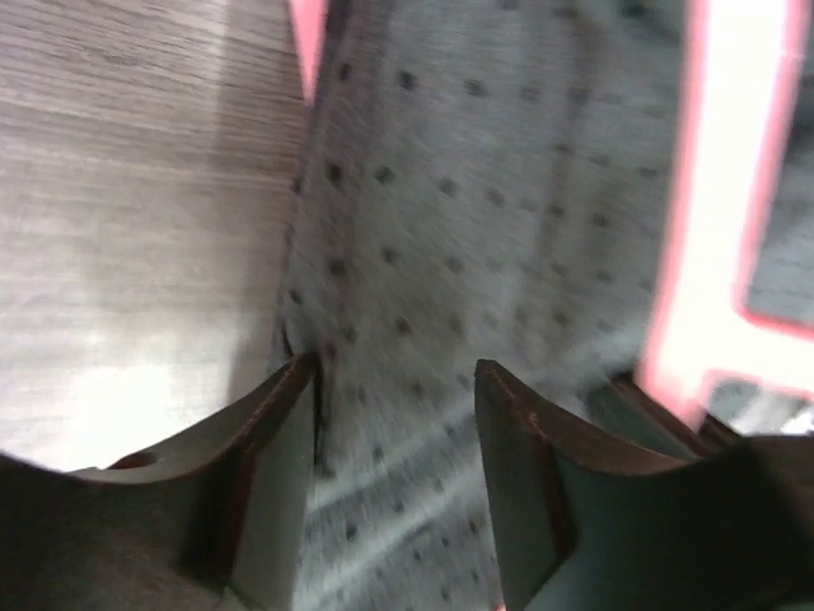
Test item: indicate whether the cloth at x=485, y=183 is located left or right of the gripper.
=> right
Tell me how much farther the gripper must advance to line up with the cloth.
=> 63 millimetres
